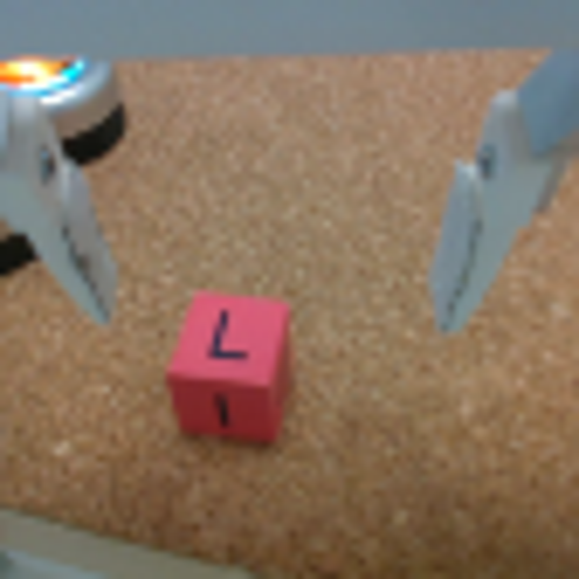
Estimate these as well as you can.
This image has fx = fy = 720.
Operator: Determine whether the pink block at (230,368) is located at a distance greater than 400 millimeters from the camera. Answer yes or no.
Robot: no
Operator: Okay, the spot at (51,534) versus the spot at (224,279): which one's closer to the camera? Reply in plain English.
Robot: The spot at (51,534), it seems.
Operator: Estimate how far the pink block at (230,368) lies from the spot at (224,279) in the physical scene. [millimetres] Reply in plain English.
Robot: Around 83 millimeters, point to point.
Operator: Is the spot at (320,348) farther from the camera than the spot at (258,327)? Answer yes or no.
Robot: yes
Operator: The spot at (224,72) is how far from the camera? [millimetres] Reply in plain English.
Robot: I'd say 400 millimeters.
